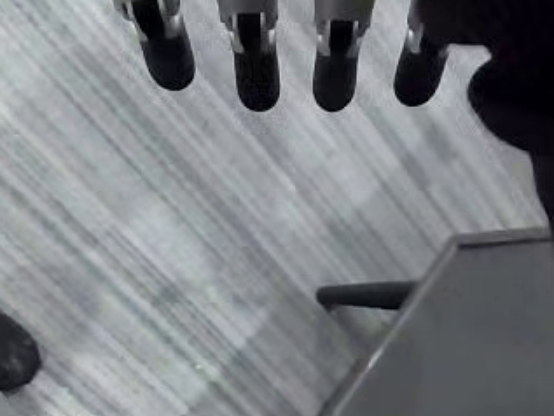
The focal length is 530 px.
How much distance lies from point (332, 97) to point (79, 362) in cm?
50.5

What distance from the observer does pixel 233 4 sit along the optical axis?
0.161 meters

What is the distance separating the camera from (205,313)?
0.646m

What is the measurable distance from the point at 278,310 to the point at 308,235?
0.336 feet

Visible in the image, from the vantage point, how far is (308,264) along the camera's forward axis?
0.697 meters

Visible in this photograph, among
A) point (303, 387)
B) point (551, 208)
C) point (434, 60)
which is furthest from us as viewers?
point (303, 387)

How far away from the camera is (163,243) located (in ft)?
2.059

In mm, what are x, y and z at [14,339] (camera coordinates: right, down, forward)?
(-240, 122, 545)

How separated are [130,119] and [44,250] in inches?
6.36

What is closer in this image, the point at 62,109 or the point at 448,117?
the point at 62,109

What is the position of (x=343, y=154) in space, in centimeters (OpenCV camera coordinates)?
(9.3, -7.4, 71.7)

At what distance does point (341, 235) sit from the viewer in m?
0.716

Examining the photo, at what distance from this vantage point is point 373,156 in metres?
0.736

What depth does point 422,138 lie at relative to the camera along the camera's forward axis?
2.509 ft

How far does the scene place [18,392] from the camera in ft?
1.897

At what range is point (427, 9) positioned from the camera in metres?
0.063

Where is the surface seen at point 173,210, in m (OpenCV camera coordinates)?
(-0.115, 0.002, 0.633)

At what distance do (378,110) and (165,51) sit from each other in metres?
0.607

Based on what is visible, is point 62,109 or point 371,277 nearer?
point 62,109

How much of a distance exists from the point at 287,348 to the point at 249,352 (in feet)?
0.168

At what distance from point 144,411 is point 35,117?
333 millimetres

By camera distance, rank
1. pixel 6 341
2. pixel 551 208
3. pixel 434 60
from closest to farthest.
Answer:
pixel 551 208, pixel 434 60, pixel 6 341

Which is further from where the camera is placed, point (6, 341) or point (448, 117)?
point (448, 117)
